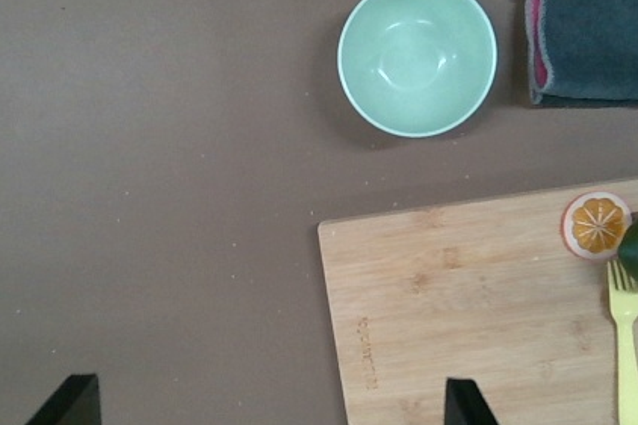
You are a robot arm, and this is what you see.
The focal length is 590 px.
Q1. Is the board at x=480, y=330 to the gripper's left or to its right?
1. right
2. left
A1. 1

Q2. Ignoring left-right and up-down, how far ahead of the fingers along the tool axis is the board at x=480, y=330?
1. 12.4 cm
2. 20.3 cm
3. 54.9 cm
4. 33.4 cm
A2. 4

